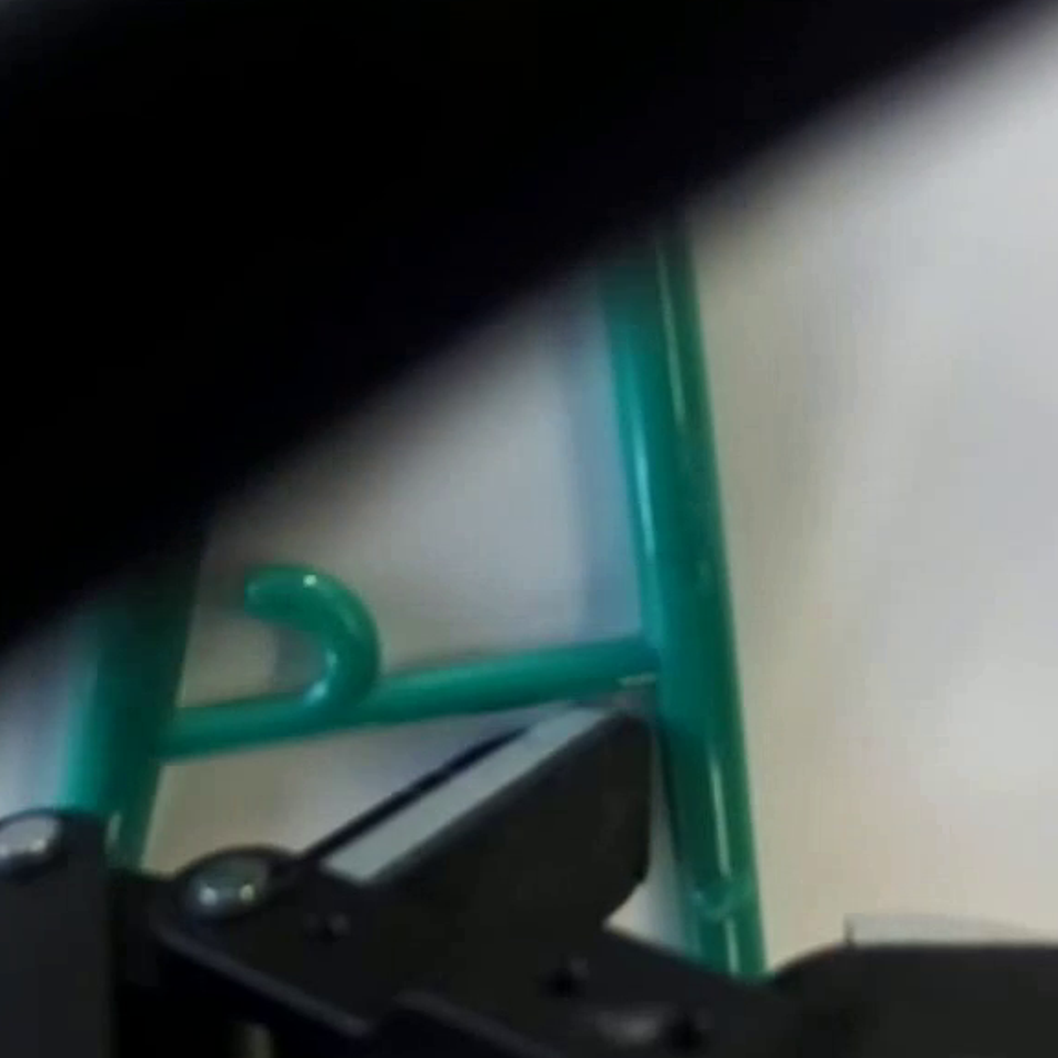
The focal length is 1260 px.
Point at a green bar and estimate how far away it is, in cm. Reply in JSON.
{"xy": [537, 676], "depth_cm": 12.9}
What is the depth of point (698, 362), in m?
0.12
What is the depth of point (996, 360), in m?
0.12
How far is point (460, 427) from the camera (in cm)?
12.2
